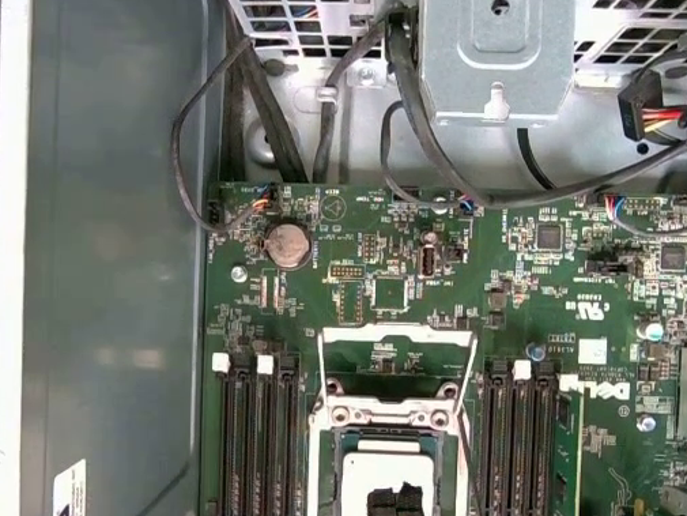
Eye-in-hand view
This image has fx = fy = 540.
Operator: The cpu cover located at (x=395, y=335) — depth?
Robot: 26 centimetres.
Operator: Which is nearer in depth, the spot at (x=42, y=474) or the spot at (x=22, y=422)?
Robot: The spot at (x=22, y=422).
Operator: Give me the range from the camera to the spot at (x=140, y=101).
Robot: 19 centimetres.
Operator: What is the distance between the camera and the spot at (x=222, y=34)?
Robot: 27 centimetres.
